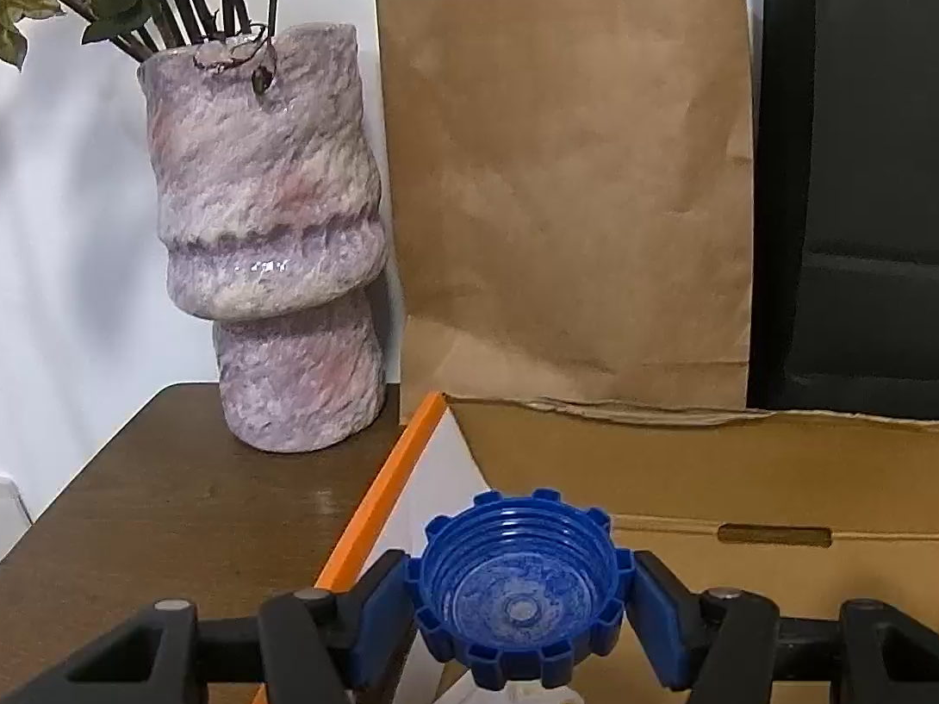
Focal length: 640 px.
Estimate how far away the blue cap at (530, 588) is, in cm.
14.3
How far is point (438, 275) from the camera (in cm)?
36.6
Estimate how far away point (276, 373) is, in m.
0.344
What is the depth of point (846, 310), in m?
0.286
